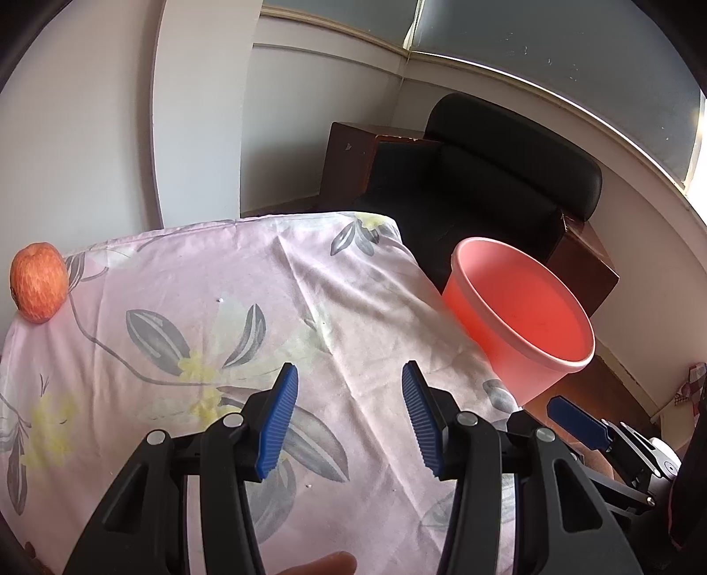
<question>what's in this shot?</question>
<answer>A gripper is over a table covered in pale pink floral cloth with a round reddish fruit at the left edge, with a pink bucket and a black armchair beyond it.</answer>
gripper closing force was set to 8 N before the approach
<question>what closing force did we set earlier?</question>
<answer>The closing force was set to 8 N.</answer>
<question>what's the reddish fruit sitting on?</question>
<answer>the floral cloth</answer>
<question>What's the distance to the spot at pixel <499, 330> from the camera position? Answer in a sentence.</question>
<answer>Along the camera's viewing axis, the spot at pixel <499, 330> is 21.7 cm out.</answer>
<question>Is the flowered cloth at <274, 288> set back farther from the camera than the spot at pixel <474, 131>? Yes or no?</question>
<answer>no</answer>
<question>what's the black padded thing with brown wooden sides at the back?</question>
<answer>an armchair</answer>
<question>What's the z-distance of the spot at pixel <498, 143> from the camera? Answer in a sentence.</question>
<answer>The spot at pixel <498, 143> has a depth from the camera of 85.0 cm.</answer>
